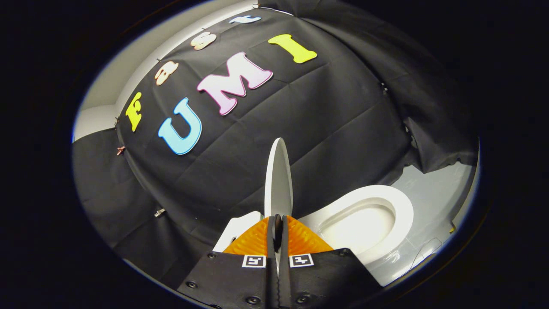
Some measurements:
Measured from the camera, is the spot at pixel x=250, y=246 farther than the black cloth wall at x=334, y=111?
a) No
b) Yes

a

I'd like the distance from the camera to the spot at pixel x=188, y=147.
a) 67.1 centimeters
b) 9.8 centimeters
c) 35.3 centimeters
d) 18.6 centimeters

a

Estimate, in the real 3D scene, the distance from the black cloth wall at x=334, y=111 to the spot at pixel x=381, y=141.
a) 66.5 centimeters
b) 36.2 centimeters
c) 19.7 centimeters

b

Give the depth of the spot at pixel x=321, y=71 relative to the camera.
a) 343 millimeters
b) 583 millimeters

b

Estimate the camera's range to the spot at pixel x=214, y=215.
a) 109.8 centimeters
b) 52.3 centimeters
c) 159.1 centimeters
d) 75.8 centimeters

d

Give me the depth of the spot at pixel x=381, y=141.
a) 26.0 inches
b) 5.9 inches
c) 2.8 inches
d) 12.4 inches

a

